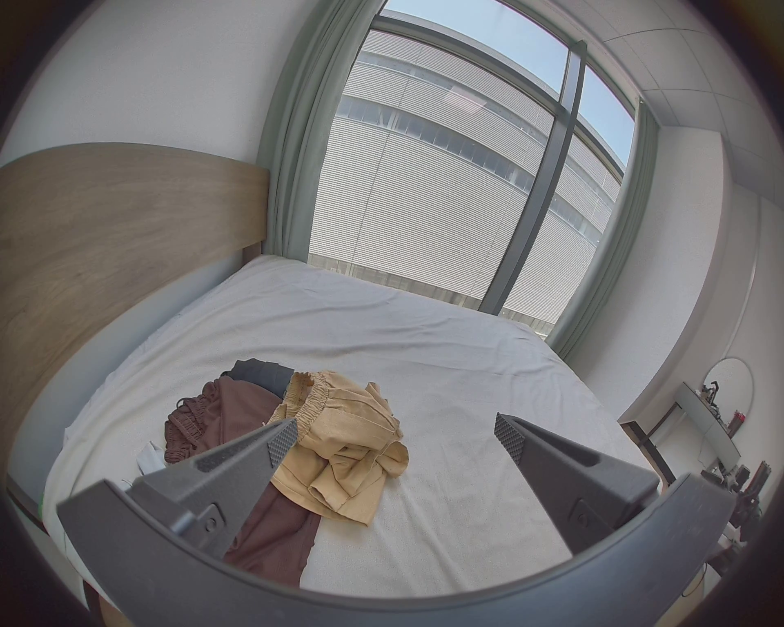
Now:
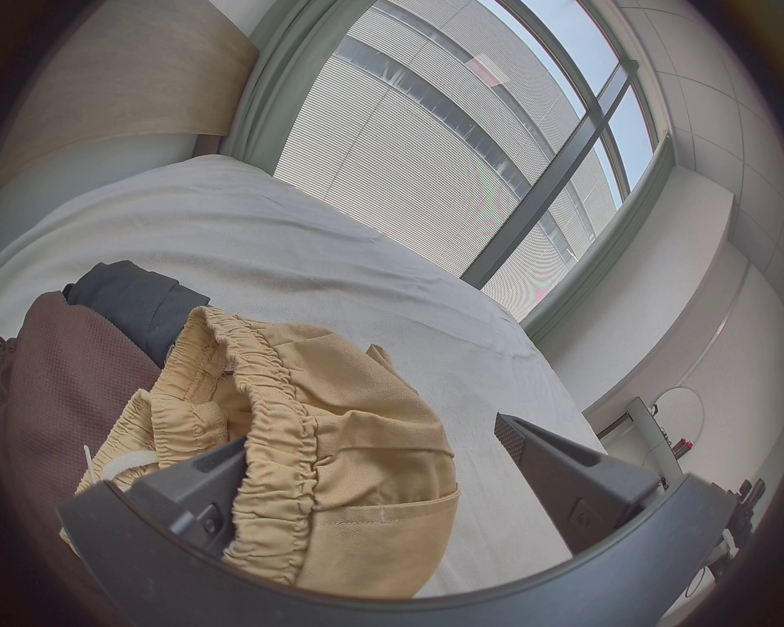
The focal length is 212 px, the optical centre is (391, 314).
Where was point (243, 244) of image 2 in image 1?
[301, 333]
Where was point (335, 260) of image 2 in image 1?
[358, 329]
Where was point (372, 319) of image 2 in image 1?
[381, 366]
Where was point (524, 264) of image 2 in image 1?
[535, 281]
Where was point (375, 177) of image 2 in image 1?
[384, 245]
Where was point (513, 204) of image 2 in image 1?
[510, 231]
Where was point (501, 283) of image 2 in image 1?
[517, 304]
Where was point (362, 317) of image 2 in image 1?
[375, 366]
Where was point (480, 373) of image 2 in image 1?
[468, 392]
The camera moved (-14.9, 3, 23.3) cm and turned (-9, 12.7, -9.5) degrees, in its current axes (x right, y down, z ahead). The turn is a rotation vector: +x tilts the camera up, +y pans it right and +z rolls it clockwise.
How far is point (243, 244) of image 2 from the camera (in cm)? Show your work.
Match in image 1: (301, 333)
Lens distortion: too large to triangulate
Depth ≈ 31.5 cm
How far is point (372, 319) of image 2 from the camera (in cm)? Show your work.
Match in image 1: (381, 366)
Lens distortion: small
Corrected for the turn = (381, 366) rotated by (9, -12.7, 9.5) degrees = (328, 327)
Shift in x = 328 − 372 = -44 px
Pixels from centre = 328 − 391 = -63 px
Depth = (focal length × move right − pixels from centre × move ahead) / shift = (212 × (-14.9) − (-63) × 23.3) / (-44) = (-3158.8 − (-1467.9)) / (-44) = -1690.9 / (-44) = 38.4 cm
